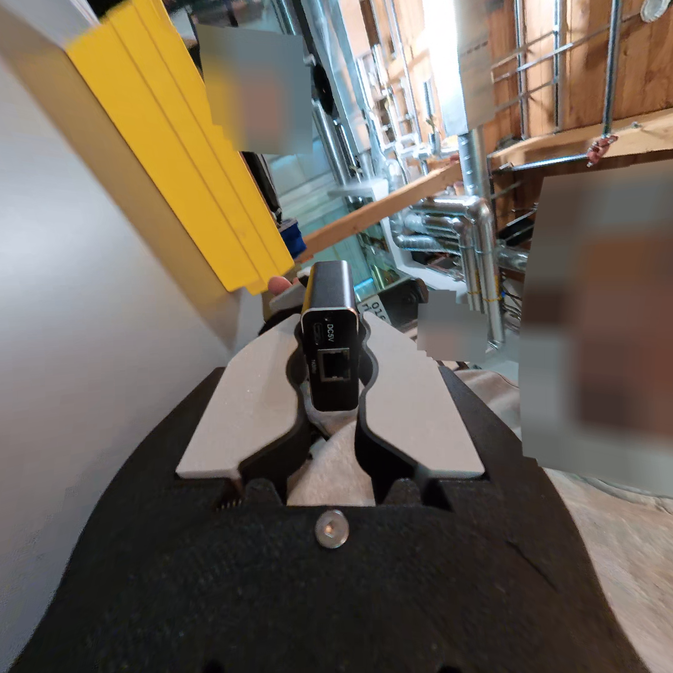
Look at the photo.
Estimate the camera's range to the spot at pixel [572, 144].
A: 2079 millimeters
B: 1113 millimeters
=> A
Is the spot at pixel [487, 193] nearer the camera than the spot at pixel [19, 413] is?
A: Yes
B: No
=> B
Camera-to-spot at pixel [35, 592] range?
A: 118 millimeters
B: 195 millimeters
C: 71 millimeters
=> C
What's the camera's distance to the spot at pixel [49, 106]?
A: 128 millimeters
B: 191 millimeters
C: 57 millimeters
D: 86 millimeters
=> B
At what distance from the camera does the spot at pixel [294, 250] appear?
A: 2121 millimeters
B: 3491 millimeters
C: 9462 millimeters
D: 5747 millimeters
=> A
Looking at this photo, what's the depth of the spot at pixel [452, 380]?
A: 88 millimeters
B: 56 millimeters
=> A
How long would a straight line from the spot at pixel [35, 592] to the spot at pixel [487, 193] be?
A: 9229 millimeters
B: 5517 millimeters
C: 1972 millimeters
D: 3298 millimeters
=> D
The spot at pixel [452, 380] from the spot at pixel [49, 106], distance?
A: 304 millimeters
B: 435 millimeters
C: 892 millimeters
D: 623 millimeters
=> A
